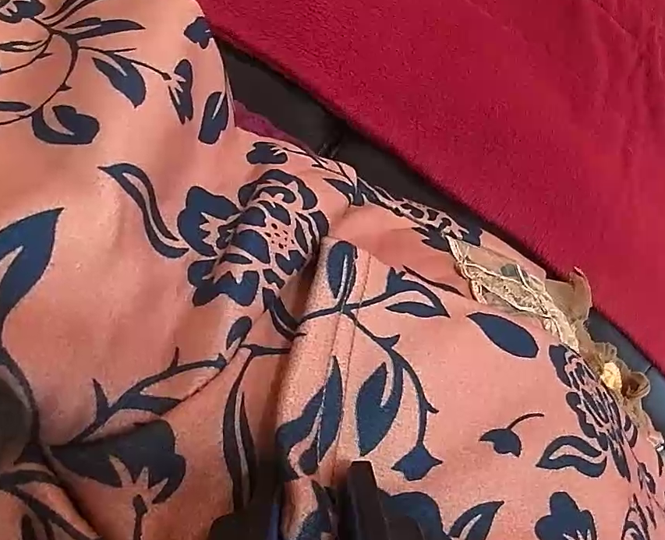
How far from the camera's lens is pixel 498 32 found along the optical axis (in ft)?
1.091

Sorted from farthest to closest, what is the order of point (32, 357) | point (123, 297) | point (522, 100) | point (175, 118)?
1. point (522, 100)
2. point (175, 118)
3. point (123, 297)
4. point (32, 357)

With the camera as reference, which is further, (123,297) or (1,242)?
(123,297)

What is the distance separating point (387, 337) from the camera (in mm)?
138

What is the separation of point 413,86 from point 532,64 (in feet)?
0.365

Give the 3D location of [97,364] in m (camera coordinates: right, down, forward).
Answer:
(-0.050, 0.019, 0.091)

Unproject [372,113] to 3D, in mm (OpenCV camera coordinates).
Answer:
(28, -111, 325)

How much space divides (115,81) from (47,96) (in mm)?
22

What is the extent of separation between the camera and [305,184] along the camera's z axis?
186 mm

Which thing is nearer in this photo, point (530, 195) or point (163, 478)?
point (163, 478)

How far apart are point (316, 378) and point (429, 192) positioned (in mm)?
255

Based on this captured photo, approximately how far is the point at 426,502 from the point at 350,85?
28.1 centimetres

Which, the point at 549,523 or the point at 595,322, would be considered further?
the point at 595,322

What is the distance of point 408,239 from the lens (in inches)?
8.14

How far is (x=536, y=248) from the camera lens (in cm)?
36.5

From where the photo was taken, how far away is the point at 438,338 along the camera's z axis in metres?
0.146

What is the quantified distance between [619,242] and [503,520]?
0.357m

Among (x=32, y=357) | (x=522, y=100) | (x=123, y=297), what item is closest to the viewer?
(x=32, y=357)

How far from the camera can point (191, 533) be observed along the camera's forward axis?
3.35 inches

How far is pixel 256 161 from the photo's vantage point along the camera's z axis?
187mm

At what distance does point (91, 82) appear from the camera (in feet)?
0.407

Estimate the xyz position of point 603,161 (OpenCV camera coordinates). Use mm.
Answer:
(237, -104, 368)

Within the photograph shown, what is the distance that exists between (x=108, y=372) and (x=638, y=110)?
0.469 metres
